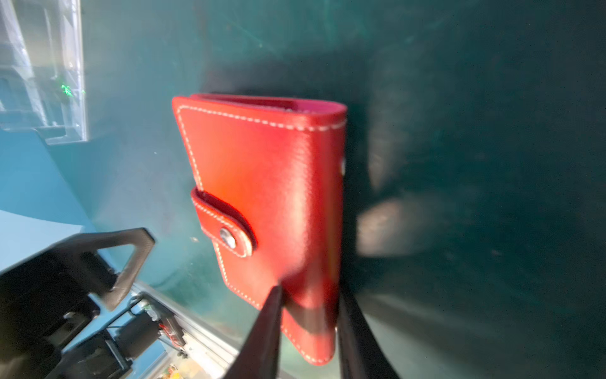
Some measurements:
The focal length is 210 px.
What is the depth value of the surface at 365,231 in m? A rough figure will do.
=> 0.08 metres
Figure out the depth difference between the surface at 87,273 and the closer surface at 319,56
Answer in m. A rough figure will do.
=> 0.11 metres
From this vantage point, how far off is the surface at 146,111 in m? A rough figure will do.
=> 0.14 metres
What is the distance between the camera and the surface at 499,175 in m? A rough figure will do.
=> 0.05 metres
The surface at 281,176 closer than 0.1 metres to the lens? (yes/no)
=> Yes
